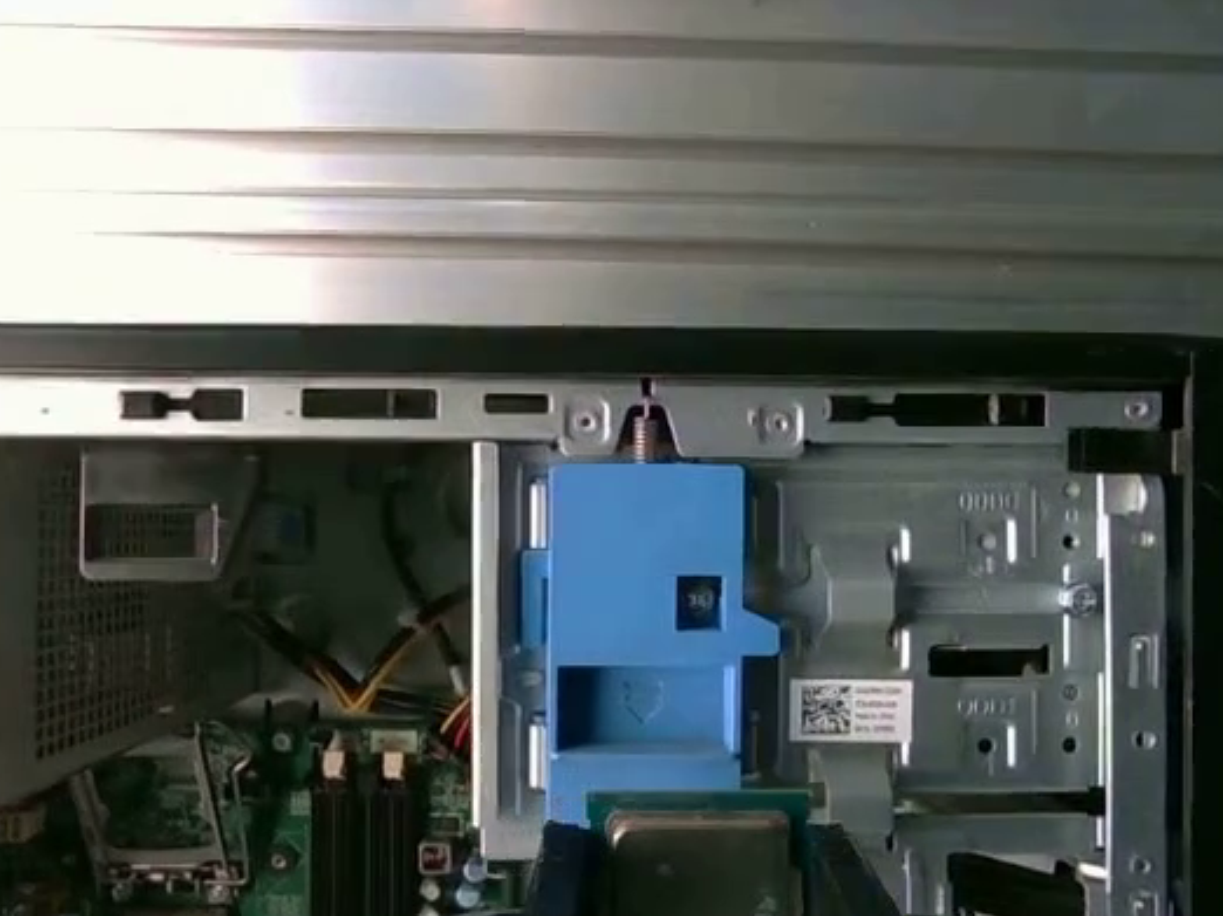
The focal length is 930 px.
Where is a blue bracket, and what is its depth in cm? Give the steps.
Position in the image: (633, 612)
Opposite edges: (545, 648), (761, 616)
Span in the image = √((761 - 545)² + (648 - 616)²) = 218 px
Physical span ≈ 4.3 cm
Depth = focal length · physical span / span in the image = 930 · 4.3 / 218 = 18.3 cm
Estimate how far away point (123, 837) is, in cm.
33.1
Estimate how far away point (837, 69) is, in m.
0.357
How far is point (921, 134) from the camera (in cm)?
35.7
